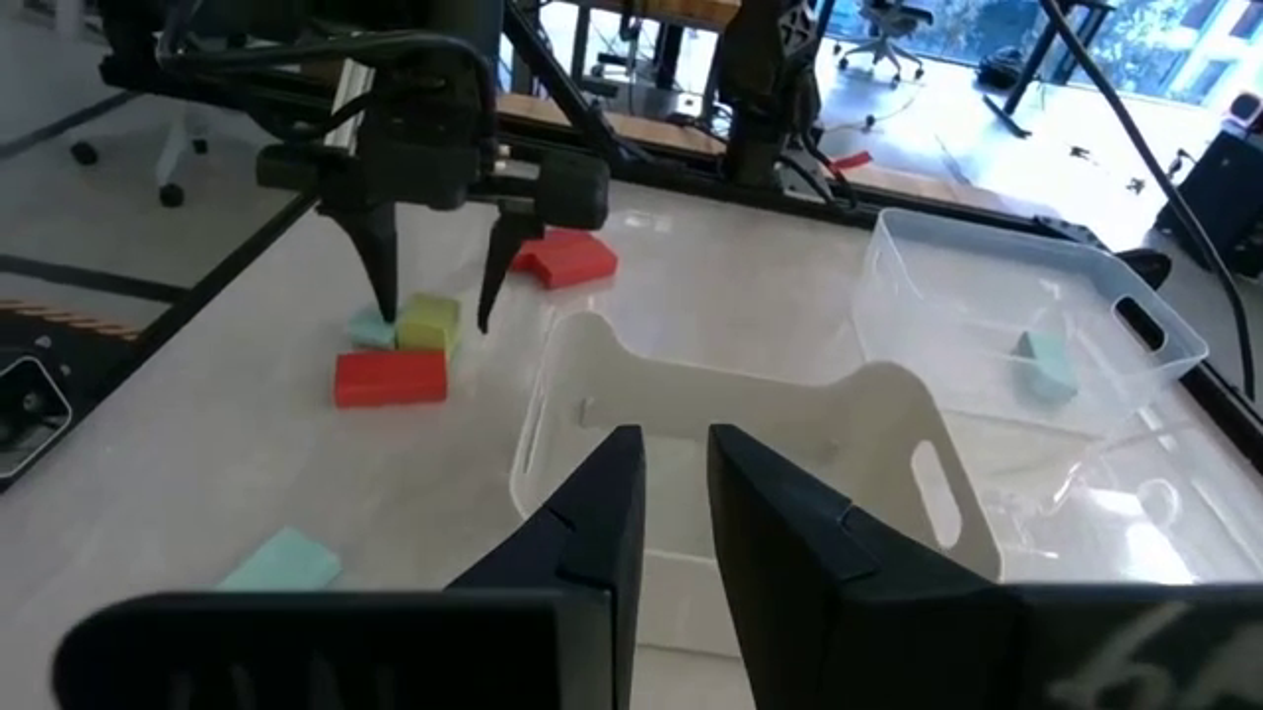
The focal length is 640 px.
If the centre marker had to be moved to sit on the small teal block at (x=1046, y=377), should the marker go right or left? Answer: Right.
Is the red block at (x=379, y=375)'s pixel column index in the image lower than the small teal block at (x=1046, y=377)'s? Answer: Yes.
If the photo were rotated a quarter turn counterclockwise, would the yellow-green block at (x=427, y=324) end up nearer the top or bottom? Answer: Bottom.
